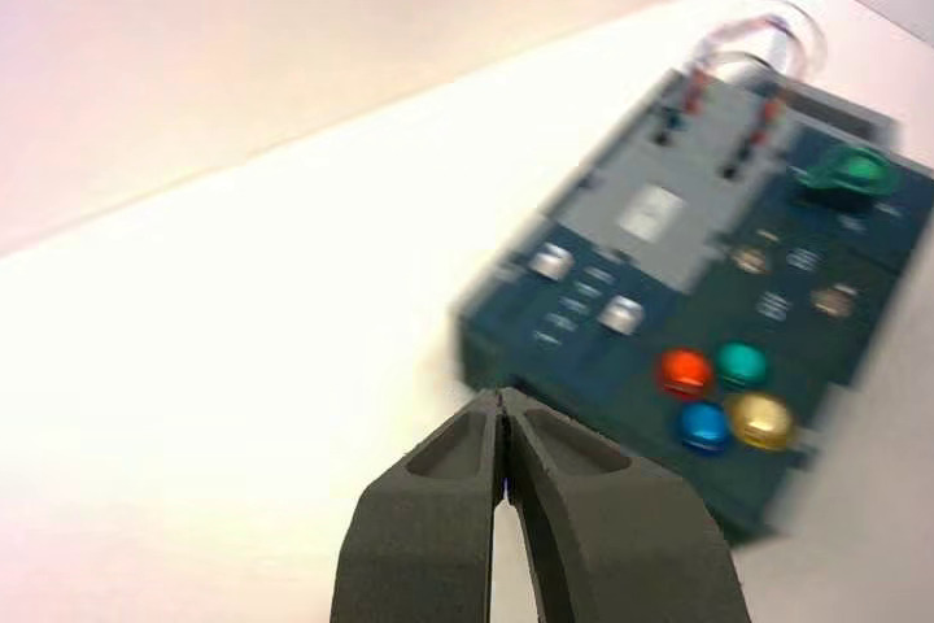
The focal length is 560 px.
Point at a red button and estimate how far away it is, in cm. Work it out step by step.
Pixel: (684, 366)
Endpoints: (659, 374), (711, 374)
Size in pixels = 711 − 659 = 52 px
True size ≈ 2.9 cm
Distance from the camera = focal length × true size ÷ size in pixels = 560 × 2.9 ÷ 52 = 31.2 cm
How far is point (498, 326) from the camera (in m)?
0.35
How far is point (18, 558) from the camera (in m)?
0.34
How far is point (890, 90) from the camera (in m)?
0.56
